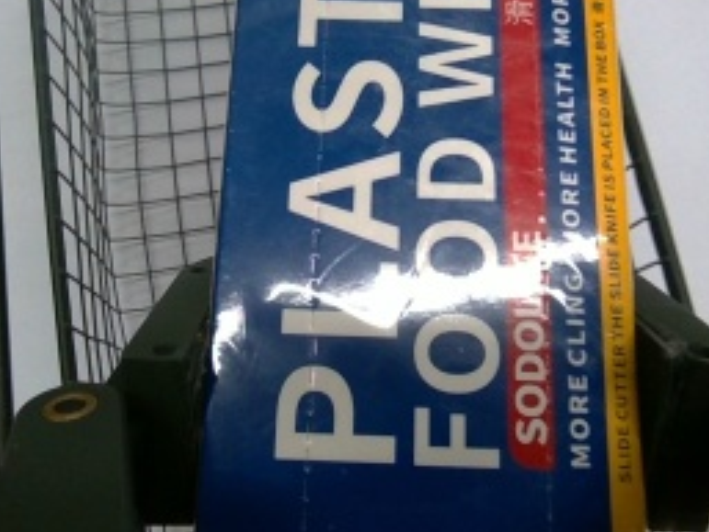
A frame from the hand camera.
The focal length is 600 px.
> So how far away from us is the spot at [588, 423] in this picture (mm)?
Depth: 72 mm.
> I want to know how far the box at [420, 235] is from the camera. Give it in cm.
About 7.8 cm from the camera.
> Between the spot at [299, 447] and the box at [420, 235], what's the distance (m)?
Approximately 0.031 m.
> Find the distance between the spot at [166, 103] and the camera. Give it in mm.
240 mm.
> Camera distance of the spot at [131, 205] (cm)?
I'd say 22.7 cm.
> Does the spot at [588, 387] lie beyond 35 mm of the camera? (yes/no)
Yes
